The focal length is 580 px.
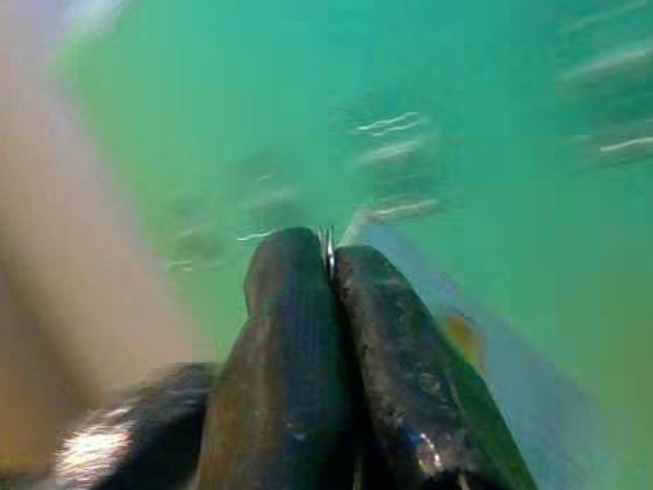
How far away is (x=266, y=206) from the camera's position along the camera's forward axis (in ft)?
0.964

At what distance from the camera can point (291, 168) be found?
26.5 cm

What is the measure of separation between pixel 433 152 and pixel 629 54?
6.9cm

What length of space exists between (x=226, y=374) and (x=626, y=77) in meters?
0.137

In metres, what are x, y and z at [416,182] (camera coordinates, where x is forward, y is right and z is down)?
(0.215, 0.033, -0.023)

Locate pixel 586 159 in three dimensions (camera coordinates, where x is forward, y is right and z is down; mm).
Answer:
(168, 73, -24)

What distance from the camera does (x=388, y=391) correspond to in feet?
0.200

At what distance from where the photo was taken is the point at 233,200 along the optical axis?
0.314 meters

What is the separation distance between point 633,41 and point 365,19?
0.088 meters

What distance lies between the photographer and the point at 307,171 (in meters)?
0.258

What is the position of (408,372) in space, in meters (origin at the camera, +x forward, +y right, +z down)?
(0.062, 0.009, 0.014)

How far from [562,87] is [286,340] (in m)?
0.135

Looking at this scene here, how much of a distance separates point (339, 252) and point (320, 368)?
1.15 inches

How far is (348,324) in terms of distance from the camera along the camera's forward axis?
72 mm

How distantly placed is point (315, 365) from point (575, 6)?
136 mm

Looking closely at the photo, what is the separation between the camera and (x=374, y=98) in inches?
8.47

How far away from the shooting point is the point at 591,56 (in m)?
0.156

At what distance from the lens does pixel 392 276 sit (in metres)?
0.078
